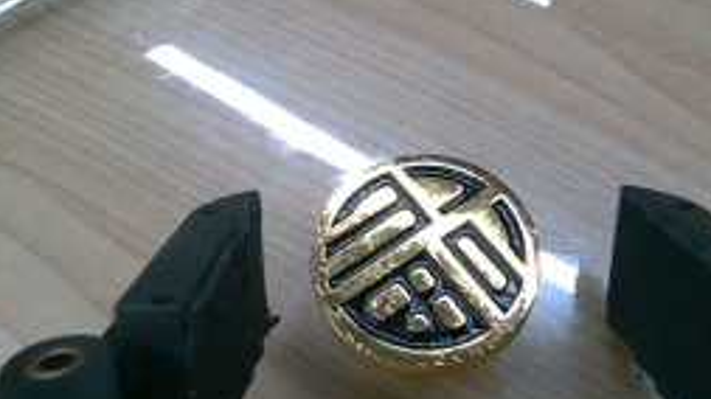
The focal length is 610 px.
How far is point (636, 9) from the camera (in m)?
0.146
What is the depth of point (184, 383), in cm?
6.5
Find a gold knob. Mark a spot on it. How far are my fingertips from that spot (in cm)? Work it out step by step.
Where the fingertips would meet: pixel (434, 235), depth ≈ 11.2 cm
Gold knob: pixel (431, 265), depth ≈ 10.1 cm
Forward = object depth − fingertip depth = 10.1 − 11.2 = -1.1 cm
Right of the fingertips ≈ -0.1 cm
Down from the fingertips ≈ 0.4 cm
Total distance = √(forward² + right² + down²) = √((-1.1)² + (-0.1)² + 0.4²) = 1.2 cm
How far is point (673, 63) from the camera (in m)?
0.137
